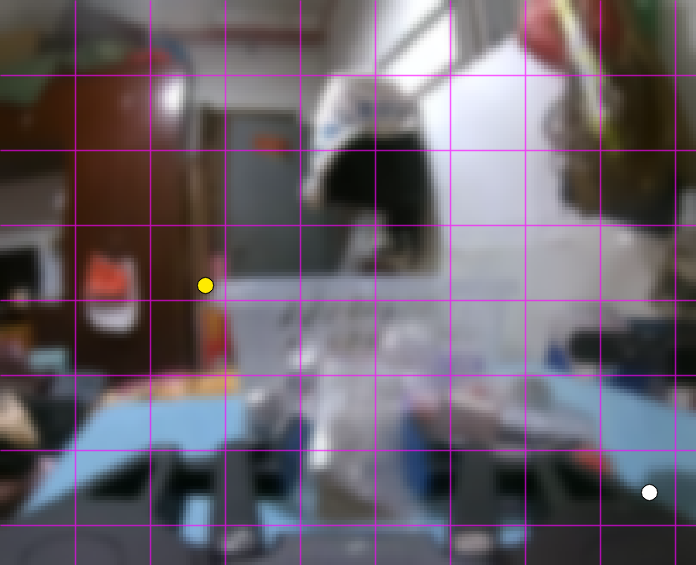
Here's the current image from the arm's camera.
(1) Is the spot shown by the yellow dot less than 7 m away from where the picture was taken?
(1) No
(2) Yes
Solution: 2
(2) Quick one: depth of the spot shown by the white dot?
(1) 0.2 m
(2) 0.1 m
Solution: 1
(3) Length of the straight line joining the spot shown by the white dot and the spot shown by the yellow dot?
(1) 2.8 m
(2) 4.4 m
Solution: 1
